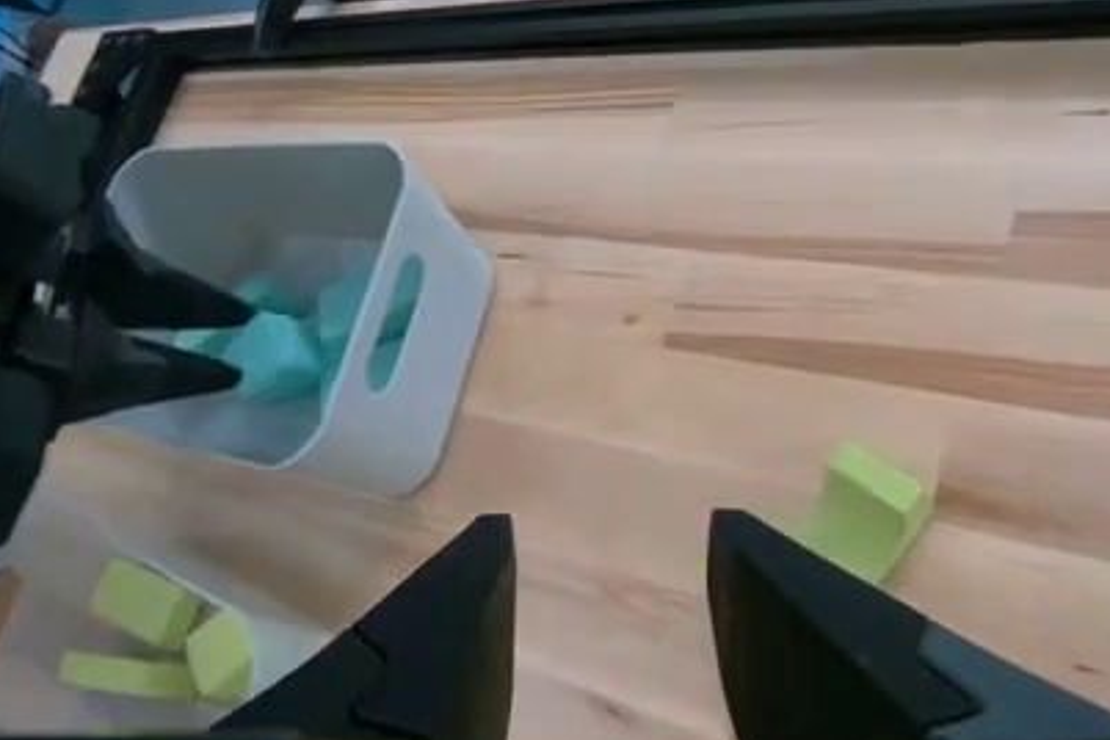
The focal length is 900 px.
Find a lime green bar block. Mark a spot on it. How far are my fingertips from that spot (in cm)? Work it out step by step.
Where the fingertips would meet: pixel (624, 547), depth ≈ 10.9 cm
Lime green bar block: pixel (142, 600), depth ≈ 43.0 cm
Ahead = object depth - fingertip depth = 43.0 - 10.9 = 32.1 cm
Right of the fingertips ≈ -20.1 cm
Down from the fingertips ≈ 8.1 cm
Straight-line distance = sqrt(ahead^2 + right^2 + down^2) = sqrt(32.1^2 + (-20.1)^2 + 8.1^2) = 38.7 cm
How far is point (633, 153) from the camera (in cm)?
40.2
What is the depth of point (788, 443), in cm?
32.6
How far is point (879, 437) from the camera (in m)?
0.31
